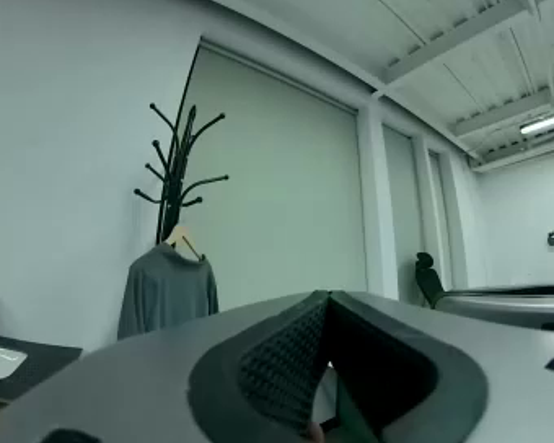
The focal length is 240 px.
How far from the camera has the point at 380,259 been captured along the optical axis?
1899 mm

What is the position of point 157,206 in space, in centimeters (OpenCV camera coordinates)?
(-55.8, -5.9, 112.9)

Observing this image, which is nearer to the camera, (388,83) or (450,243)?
(388,83)

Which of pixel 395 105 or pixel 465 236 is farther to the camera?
pixel 465 236

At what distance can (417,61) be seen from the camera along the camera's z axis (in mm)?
1623

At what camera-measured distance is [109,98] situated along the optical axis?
1.029 meters

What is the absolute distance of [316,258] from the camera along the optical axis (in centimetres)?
175.1

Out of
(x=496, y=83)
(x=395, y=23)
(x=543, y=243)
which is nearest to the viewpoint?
(x=395, y=23)

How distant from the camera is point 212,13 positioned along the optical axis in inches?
51.76

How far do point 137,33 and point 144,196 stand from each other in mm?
1028

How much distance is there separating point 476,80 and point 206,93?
8.963 feet

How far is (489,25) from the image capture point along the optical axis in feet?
3.329

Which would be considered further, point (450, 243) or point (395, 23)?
point (450, 243)

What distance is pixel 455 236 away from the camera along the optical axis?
2.871 metres

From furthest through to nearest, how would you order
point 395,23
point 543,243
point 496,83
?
point 543,243, point 496,83, point 395,23

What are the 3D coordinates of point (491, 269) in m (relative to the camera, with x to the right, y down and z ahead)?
(3.776, 1.058, 3.460)

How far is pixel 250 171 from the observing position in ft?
5.129

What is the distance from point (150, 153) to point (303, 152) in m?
1.084

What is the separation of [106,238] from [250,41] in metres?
1.482

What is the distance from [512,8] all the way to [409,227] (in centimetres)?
224.2

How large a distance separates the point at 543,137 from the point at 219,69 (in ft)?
16.571

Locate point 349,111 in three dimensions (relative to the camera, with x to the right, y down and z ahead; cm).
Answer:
(68.8, -106.8, 214.8)

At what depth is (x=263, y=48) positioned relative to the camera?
1.495 meters
